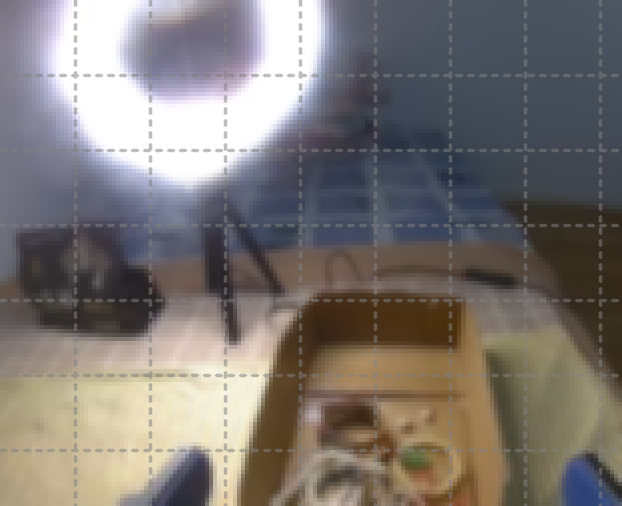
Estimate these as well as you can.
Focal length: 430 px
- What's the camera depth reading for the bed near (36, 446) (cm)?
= 36.2
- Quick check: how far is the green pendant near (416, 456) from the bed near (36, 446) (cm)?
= 40.4
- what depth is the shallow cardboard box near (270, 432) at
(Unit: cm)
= 31.2
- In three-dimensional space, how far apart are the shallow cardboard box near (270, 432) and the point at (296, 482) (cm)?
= 4.5
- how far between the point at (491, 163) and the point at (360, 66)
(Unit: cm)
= 87.3
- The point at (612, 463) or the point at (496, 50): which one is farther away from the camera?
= point at (496, 50)
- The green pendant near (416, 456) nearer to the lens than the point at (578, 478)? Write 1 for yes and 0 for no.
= 0
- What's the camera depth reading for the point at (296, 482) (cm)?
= 29.5
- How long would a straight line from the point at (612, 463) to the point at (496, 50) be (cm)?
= 164.2
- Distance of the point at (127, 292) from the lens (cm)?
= 50.3
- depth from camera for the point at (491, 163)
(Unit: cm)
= 168.4
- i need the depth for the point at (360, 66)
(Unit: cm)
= 109.9
